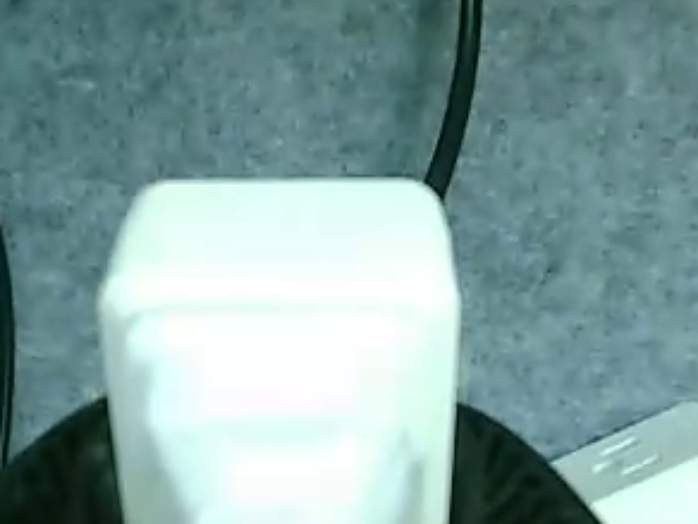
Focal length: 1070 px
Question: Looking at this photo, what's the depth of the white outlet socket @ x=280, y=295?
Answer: roughly 94 mm

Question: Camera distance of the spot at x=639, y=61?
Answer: roughly 215 mm

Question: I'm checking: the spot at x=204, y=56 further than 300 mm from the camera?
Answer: no

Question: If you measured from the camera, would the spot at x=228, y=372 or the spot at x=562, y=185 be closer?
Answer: the spot at x=228, y=372

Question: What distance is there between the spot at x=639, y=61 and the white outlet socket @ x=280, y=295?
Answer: roughly 143 mm

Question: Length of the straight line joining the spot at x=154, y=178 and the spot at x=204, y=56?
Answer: roughly 26 mm

